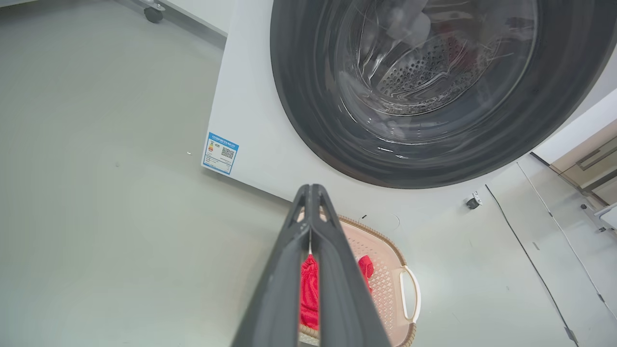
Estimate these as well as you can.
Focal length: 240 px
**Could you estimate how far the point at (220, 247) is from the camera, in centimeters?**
51.0 centimeters

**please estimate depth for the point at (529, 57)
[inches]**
13.3 inches

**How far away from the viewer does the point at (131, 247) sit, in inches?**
16.8 inches

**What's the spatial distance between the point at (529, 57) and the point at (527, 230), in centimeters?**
162.8 centimeters

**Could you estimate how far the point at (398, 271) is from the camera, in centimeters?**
52.2 centimeters

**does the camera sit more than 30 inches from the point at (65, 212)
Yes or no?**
No

